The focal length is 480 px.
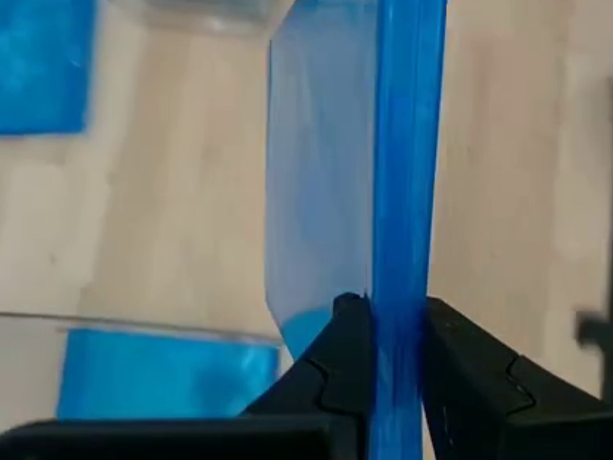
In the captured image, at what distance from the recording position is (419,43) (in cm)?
7.9

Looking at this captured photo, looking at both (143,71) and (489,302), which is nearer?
(489,302)

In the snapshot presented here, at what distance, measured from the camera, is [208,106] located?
0.44 m

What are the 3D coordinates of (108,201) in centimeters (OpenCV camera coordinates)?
(-17.7, -2.6, 44.3)

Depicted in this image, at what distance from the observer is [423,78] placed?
0.264ft

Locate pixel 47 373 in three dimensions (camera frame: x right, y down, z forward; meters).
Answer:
(-0.220, 0.123, 0.425)

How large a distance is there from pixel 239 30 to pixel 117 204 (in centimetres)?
19.6

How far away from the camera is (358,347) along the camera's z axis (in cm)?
7.8

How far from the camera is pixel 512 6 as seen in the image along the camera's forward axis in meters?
0.42

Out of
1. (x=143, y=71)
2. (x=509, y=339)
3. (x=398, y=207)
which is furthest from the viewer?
(x=143, y=71)

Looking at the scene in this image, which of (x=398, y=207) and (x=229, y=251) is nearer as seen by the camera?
(x=398, y=207)

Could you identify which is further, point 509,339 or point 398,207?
point 509,339

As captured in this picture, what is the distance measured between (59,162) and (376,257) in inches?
17.39

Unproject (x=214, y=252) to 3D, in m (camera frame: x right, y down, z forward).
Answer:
(-0.079, 0.020, 0.423)

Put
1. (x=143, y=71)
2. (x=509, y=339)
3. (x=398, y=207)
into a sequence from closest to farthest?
(x=398, y=207) → (x=509, y=339) → (x=143, y=71)

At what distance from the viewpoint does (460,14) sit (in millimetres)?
426

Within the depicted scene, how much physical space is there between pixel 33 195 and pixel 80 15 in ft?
0.58

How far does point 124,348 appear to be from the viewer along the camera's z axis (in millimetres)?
419

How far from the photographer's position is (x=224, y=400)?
40.0 cm

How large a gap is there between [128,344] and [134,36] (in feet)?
0.94

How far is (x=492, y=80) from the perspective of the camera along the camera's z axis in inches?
16.27

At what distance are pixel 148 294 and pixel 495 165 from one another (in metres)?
0.32

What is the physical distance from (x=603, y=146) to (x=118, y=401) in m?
0.47
